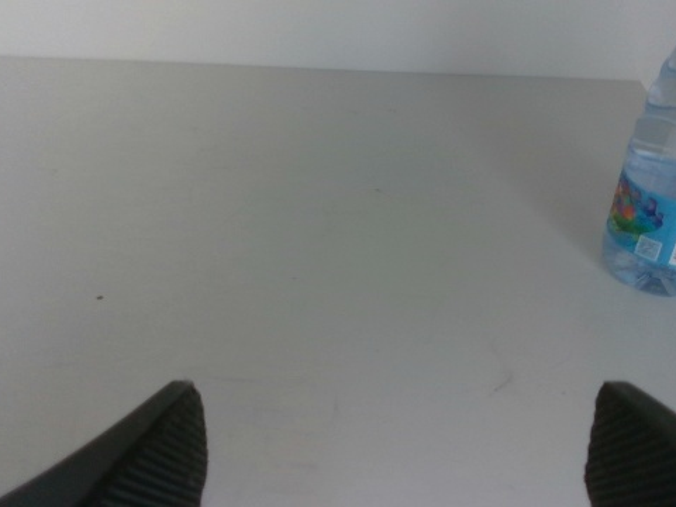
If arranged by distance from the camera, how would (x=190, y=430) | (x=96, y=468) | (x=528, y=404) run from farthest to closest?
(x=528, y=404) > (x=190, y=430) > (x=96, y=468)

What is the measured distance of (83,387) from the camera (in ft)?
0.975

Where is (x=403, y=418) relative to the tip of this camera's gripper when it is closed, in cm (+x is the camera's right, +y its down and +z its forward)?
(1.6, 4.1, 15.8)

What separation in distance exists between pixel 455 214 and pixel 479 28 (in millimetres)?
260

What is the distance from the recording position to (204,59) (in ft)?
2.065

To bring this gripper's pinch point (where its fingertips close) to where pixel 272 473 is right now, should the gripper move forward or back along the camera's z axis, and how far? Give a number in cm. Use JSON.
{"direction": "forward", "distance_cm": 13.8}

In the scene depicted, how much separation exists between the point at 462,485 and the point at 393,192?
0.228 meters

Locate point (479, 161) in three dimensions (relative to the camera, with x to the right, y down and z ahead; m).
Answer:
(0.106, -0.069, 0.471)

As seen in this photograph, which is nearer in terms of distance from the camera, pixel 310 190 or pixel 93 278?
pixel 93 278

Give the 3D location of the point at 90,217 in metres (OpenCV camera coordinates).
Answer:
(-0.154, -0.023, 0.409)

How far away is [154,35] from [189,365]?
420 mm

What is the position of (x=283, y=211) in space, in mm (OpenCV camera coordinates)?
(-35, -27, 415)

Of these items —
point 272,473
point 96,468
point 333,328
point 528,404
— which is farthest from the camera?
point 333,328

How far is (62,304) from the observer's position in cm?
34.3

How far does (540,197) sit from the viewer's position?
427mm

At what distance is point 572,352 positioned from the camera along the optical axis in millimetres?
306

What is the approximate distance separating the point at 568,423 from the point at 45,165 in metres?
0.383

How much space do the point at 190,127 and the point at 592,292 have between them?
1.085 feet

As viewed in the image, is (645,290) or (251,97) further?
(251,97)

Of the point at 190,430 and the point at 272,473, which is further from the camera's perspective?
the point at 272,473

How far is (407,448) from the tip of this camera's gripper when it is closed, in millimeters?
155

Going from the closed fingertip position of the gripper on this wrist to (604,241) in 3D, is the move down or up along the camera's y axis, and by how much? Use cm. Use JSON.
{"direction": "up", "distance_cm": 3.8}

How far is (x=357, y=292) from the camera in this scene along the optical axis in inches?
13.70

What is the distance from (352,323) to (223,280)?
3.16 inches

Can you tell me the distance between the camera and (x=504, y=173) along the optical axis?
455 mm

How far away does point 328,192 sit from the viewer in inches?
17.11

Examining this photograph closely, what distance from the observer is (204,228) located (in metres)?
0.401
